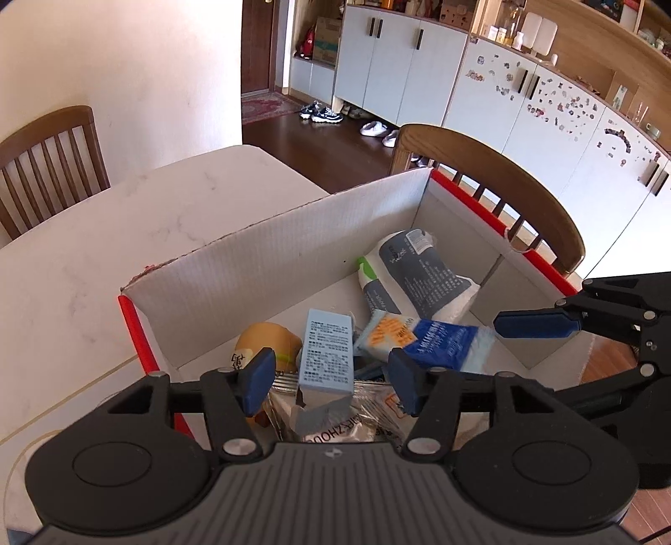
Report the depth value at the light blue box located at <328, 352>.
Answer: 7.1 in
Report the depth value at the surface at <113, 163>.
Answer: 32.7 in
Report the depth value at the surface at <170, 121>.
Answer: 35.1 in
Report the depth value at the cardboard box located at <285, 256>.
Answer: 9.1 in
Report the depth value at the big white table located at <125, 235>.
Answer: 12.5 in
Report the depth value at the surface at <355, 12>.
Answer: 62.9 in
